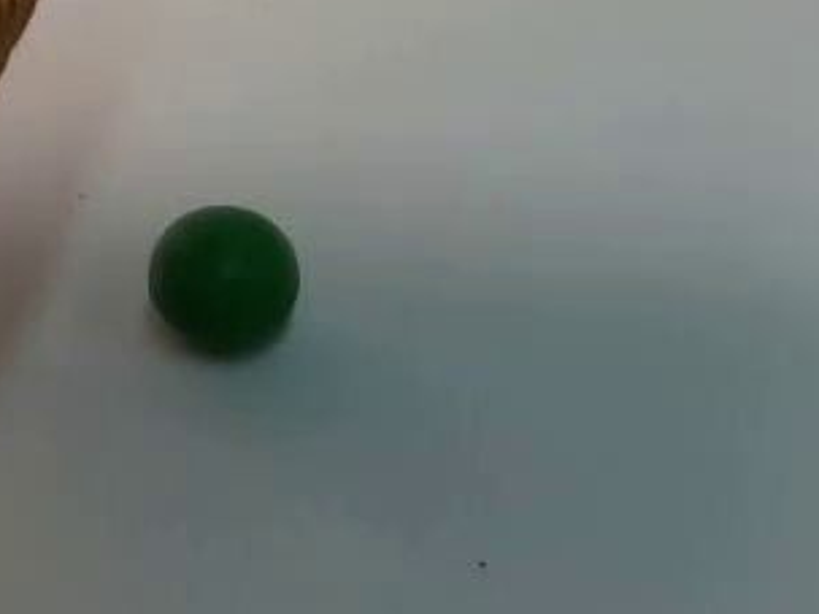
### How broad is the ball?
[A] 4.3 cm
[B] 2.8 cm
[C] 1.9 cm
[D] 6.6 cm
[A] 4.3 cm

